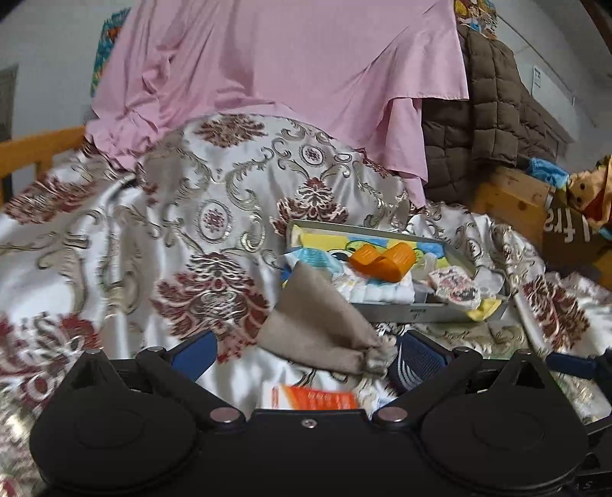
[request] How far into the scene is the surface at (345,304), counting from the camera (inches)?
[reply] about 11.1 inches
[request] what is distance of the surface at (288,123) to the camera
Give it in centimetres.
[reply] about 66.7 centimetres
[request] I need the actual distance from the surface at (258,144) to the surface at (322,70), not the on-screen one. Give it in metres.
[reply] about 0.541 metres
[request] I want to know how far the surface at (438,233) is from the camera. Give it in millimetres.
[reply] about 694 millimetres
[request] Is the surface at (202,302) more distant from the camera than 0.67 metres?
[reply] no
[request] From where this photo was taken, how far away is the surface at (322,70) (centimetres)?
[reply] about 86.0 centimetres
